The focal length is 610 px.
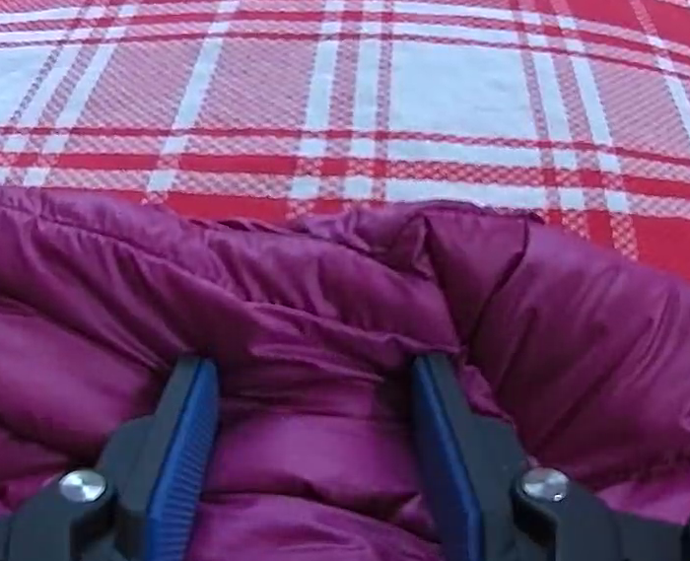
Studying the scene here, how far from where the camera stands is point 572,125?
16.4 centimetres

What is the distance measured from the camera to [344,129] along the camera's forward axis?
0.519 ft

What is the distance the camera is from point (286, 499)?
0.345 ft

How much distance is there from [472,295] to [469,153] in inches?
2.00

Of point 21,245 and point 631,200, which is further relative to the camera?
point 631,200

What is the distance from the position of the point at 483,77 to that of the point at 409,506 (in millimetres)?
127

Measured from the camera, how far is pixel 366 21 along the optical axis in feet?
0.62

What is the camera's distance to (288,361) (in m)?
0.12

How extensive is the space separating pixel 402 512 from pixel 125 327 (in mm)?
66

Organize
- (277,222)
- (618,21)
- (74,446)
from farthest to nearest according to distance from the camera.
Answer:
(618,21), (277,222), (74,446)

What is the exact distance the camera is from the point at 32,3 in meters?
0.20

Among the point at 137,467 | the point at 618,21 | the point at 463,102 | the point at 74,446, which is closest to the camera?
the point at 137,467

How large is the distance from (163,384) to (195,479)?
25 millimetres

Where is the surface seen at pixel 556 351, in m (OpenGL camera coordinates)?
(0.043, -0.015, -0.117)

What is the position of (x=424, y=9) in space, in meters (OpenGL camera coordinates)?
(0.029, 0.094, -0.194)

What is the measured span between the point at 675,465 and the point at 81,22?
0.731ft

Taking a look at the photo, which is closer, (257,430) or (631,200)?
(257,430)

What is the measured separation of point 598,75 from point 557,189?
60 millimetres

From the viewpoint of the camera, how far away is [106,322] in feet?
0.39

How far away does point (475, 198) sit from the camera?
0.479 ft

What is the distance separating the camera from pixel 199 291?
0.381ft

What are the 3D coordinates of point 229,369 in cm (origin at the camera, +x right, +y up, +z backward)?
(-2.3, -1.8, -11.7)

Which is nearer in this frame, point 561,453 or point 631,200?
point 561,453
